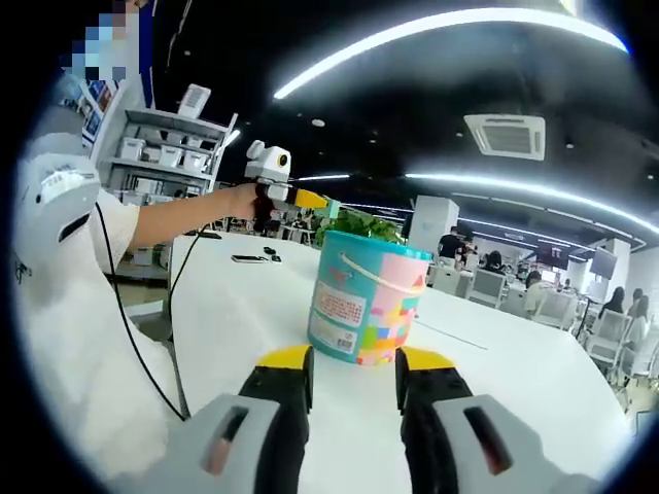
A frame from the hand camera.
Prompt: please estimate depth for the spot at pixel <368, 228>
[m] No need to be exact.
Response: about 0.79 m

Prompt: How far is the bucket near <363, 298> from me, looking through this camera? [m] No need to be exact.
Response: about 0.31 m

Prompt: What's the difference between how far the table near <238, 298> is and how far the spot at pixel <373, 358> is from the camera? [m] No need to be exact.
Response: about 0.14 m

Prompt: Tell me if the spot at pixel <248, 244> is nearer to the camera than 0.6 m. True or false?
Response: false

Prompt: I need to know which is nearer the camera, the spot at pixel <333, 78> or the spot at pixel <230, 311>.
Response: the spot at pixel <230, 311>

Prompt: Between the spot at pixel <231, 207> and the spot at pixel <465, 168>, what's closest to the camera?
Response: the spot at pixel <231, 207>

